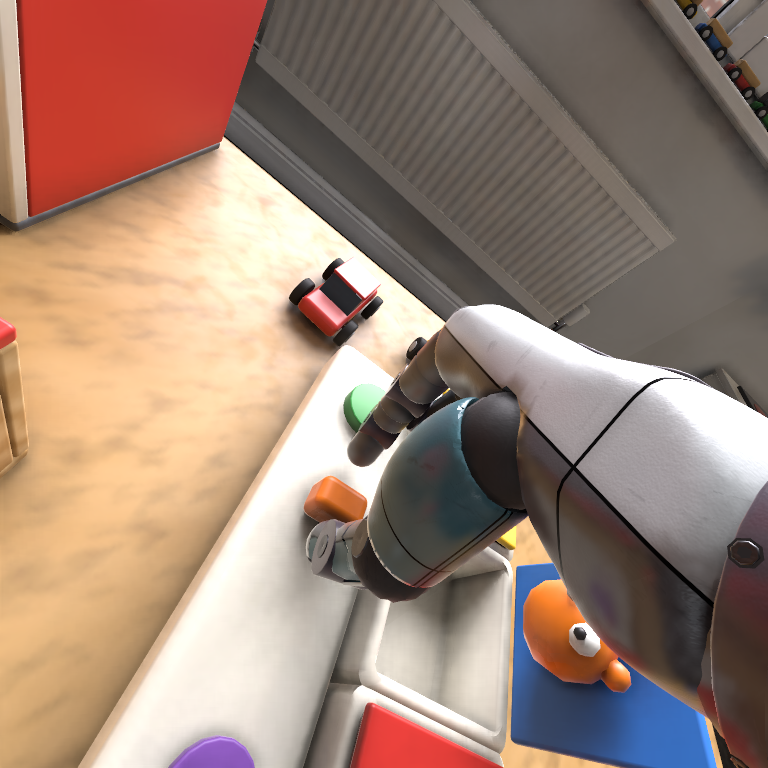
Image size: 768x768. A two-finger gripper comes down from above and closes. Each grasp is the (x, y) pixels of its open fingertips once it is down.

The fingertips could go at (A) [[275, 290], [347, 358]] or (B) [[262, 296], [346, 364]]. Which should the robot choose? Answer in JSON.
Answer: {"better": "A", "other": "slips"}

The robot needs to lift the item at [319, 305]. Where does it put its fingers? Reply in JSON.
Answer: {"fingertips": [[314, 279], [362, 325]]}

